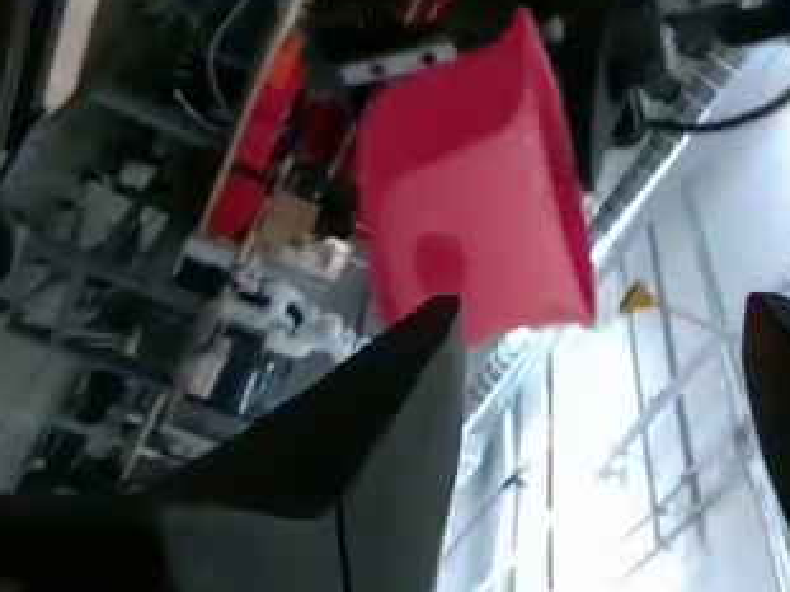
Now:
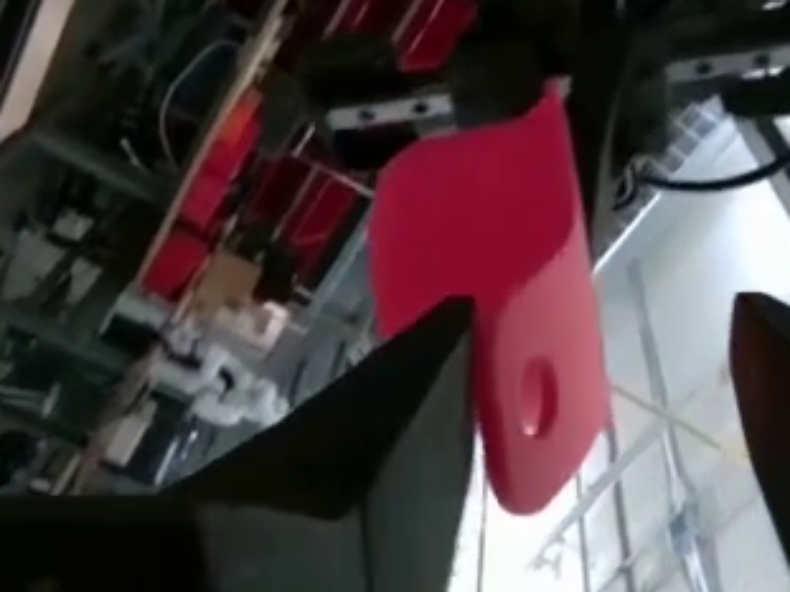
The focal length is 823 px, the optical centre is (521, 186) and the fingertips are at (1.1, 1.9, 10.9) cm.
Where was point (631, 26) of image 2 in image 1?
out of view
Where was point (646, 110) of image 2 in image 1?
[641, 42]
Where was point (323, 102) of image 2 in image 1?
[334, 58]
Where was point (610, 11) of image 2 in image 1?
out of view
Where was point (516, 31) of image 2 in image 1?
out of view
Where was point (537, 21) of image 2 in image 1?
out of view
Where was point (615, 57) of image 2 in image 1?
out of view
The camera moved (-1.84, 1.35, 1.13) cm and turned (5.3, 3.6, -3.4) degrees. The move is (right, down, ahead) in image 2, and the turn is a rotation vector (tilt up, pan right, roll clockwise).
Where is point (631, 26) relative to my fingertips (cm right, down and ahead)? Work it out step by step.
Same point in image 1: out of view, so can't triangulate
Estimated depth ≈ 26.7 cm
Right of the camera = (x - centre x) × depth / focal length = (631 - 521) × 26.7 / 823 = 3.6 cm
Down from the camera = (y - centre y) × depth / focal length = (26 - 186) × 26.7 / 823 = -5.2 cm
Offset = (right, down, depth) - fingertips = (3.6, -5.2, 26.7) - (1.1, 1.9, 10.9) = (2.5, -7.1, 15.8) cm
Would the fingertips close on that exact spot? no
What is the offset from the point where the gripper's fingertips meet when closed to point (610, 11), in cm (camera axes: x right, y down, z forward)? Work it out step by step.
Same point in image 1: out of view, so can't triangulate
Estimated depth ≈ 28.5 cm
Right of the camera = (x - centre x) × depth / focal length = (610 - 521) × 28.5 / 823 = 3.1 cm
Down from the camera = (y - centre y) × depth / focal length = (11 - 186) × 28.5 / 823 = -6.1 cm
Offset = (right, down, depth) - fingertips = (3.1, -6.1, 28.5) - (1.1, 1.9, 10.9) = (2.0, -8.0, 17.6) cm
Would the fingertips close on that exact spot? no
